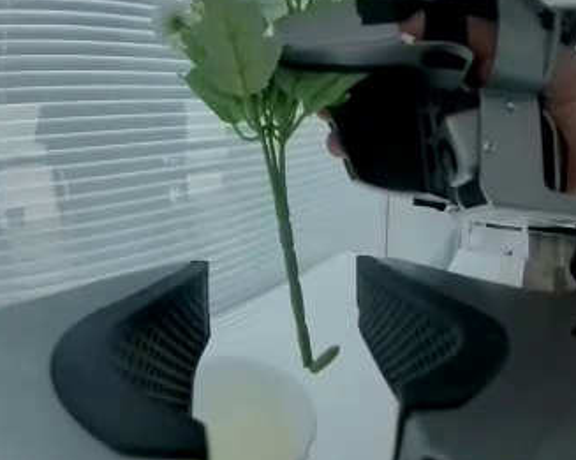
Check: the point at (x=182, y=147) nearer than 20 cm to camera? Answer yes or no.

No.

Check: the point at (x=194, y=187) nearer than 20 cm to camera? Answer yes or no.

No.

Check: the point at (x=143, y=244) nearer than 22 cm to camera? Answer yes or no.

No.

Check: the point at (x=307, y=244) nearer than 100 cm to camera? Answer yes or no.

Yes.

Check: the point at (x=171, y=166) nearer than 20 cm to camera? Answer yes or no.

No.

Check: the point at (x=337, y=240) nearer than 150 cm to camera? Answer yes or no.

Yes.

